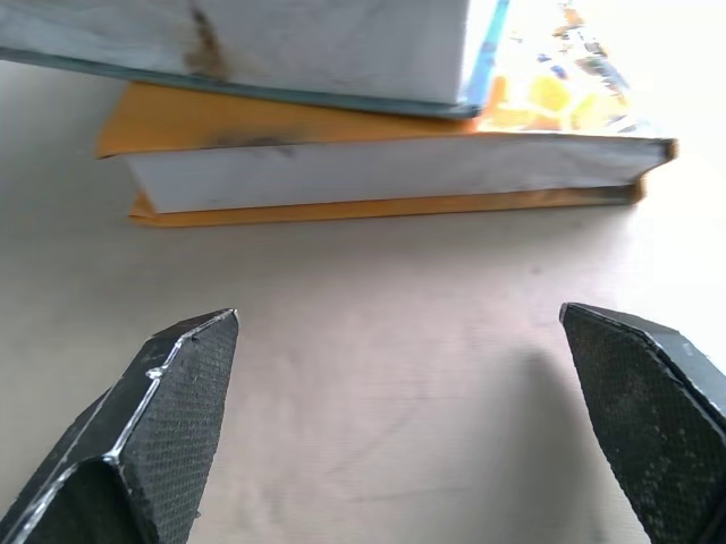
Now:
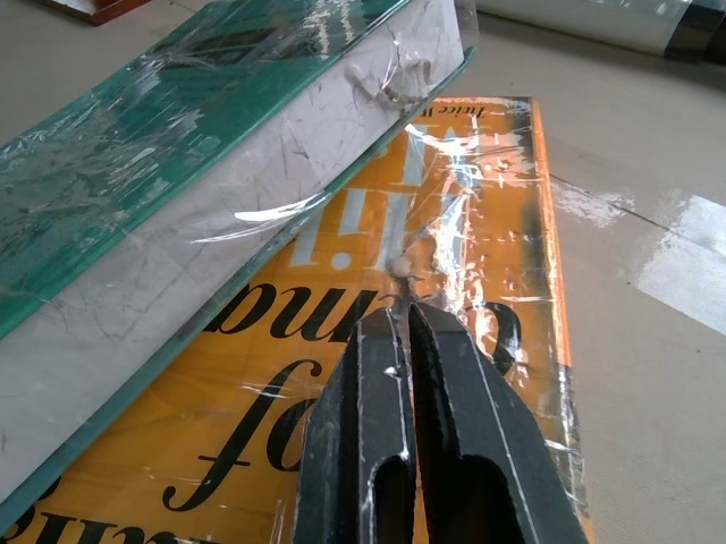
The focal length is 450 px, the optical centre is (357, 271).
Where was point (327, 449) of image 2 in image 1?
on the gripper
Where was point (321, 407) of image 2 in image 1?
on the gripper
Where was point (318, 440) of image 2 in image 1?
on the gripper
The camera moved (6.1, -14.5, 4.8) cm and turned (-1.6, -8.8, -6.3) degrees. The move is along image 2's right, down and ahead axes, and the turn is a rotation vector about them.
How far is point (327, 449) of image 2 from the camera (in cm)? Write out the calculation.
Match in image 1: it moves with the camera, so can't triangulate
Estimated depth ≈ 6.2 cm
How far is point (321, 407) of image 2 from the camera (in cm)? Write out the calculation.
Match in image 1: it moves with the camera, so can't triangulate
Estimated depth ≈ 6.8 cm
